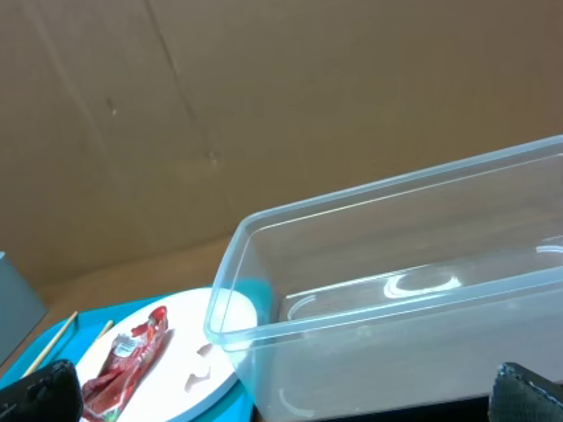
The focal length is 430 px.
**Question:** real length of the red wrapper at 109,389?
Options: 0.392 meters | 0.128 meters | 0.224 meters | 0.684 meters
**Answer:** 0.128 meters

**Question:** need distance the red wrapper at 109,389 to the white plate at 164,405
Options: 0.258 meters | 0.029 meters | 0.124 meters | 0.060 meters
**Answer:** 0.060 meters

